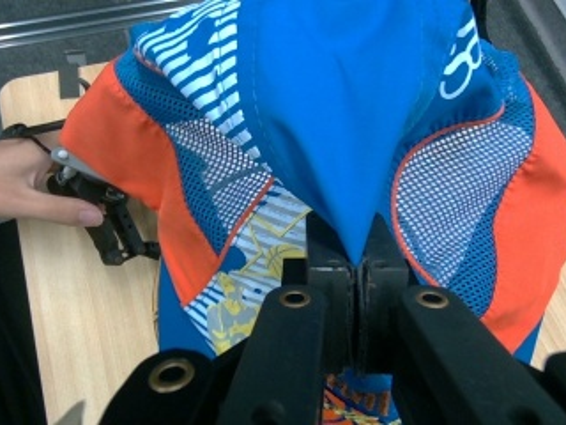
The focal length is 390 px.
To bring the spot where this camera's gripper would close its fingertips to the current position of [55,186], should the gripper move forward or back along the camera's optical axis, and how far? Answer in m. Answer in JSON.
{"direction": "forward", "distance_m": 0.207}

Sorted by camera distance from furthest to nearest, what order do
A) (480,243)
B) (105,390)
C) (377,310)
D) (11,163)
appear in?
1. (105,390)
2. (11,163)
3. (480,243)
4. (377,310)

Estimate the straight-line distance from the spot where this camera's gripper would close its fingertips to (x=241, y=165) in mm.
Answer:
36

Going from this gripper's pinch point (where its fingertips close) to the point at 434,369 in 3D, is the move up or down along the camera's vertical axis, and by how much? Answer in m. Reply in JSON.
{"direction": "down", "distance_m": 0.017}

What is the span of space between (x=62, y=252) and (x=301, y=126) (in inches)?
14.92

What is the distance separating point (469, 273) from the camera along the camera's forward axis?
114 mm

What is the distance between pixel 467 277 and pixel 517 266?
18 millimetres

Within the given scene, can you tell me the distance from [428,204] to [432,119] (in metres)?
0.025

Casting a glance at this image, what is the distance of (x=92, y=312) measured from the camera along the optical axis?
0.378 metres

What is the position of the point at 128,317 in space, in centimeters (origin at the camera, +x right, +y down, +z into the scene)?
(-14.8, 10.1, 37.9)

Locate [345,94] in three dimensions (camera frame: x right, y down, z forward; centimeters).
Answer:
(1.5, -2.9, 9.3)

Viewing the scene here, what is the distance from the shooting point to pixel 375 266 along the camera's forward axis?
0.080 meters

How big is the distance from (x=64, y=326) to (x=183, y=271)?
0.982ft

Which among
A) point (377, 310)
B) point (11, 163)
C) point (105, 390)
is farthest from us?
point (105, 390)

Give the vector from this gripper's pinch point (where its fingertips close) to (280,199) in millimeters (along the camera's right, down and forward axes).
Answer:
(-17, -10, 4)

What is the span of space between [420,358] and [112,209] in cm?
31.9

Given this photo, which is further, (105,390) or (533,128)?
(105,390)

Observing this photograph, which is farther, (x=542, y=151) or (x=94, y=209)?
(x=94, y=209)

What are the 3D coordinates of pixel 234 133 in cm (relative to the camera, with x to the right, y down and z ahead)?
(-1.3, -2.1, 10.2)

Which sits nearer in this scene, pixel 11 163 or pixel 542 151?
pixel 542 151

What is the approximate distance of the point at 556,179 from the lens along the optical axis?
11.9 centimetres

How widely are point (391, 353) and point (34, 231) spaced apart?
16.45 inches

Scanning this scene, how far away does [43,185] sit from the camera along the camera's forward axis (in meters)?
0.326

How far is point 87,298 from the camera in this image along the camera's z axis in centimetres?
38.1

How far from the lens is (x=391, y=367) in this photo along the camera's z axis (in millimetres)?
78

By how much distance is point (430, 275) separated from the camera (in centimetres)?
11.2

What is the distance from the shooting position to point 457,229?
0.115m
